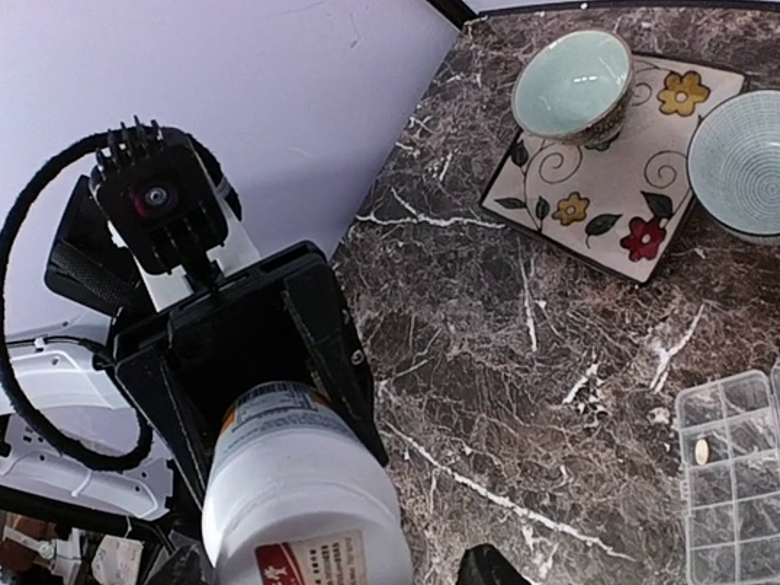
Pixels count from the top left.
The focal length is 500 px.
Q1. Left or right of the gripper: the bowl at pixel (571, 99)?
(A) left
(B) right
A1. B

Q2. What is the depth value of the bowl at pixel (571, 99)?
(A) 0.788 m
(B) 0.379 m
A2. B

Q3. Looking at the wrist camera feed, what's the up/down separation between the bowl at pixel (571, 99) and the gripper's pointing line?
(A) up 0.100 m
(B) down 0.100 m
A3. A

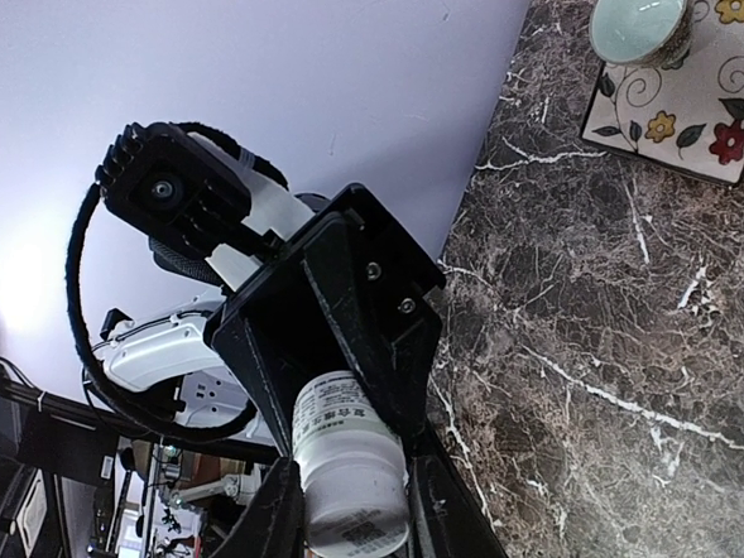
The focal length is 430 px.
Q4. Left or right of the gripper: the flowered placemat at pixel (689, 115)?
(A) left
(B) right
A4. B

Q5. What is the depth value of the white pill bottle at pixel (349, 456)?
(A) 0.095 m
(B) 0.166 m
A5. A

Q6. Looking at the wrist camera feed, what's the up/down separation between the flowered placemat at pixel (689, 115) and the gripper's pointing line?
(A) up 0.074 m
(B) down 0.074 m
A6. A

